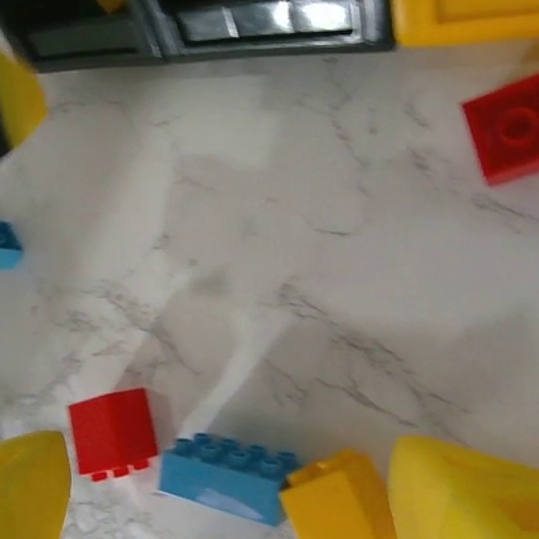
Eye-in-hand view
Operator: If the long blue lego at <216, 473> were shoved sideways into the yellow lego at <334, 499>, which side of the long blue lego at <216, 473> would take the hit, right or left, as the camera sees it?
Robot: right
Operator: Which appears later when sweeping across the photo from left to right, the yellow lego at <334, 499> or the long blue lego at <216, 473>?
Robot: the yellow lego
